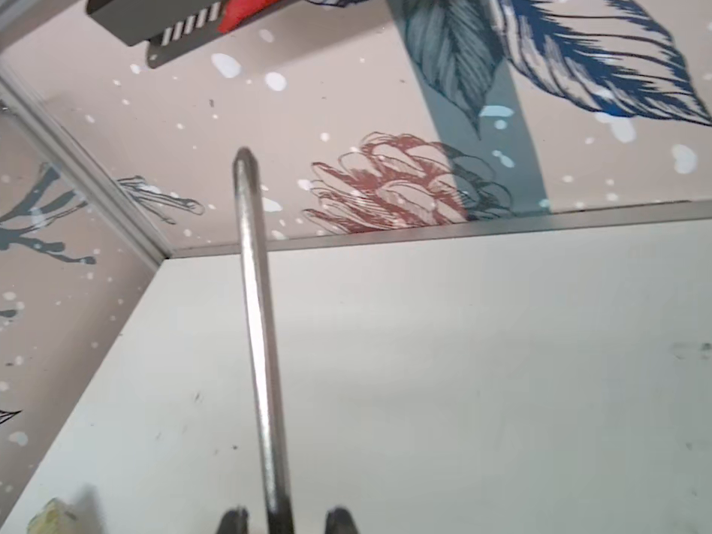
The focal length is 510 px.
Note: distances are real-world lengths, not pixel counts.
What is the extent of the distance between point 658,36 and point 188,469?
56.6 centimetres

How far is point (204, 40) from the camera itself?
1.140 feet

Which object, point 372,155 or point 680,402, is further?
point 372,155

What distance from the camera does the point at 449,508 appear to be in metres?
0.40

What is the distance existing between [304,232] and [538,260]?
1.077 ft

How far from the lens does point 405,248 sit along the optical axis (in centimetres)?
59.7

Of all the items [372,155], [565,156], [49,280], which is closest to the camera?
[565,156]

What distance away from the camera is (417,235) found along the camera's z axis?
629mm

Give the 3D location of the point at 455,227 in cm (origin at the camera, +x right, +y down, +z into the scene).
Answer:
(11.0, -4.4, 60.5)

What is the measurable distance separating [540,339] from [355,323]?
185 mm

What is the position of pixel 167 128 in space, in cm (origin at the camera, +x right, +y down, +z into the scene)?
(-26.0, -17.8, 65.5)

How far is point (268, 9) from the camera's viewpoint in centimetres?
31.9

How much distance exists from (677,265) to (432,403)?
22.4 cm

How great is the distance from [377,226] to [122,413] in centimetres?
40.5

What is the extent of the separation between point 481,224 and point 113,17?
0.42 meters

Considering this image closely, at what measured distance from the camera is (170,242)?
2.812 feet

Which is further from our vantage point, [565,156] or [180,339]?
[180,339]

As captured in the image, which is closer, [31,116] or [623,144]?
[623,144]

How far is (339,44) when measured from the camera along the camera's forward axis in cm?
49.8

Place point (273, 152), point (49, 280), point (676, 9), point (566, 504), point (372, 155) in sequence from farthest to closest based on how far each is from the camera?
point (49, 280), point (273, 152), point (372, 155), point (676, 9), point (566, 504)

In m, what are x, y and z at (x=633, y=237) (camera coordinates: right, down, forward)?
(0.239, -0.026, 0.482)

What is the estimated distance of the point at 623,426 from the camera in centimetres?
39.2

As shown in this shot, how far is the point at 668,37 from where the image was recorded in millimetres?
419
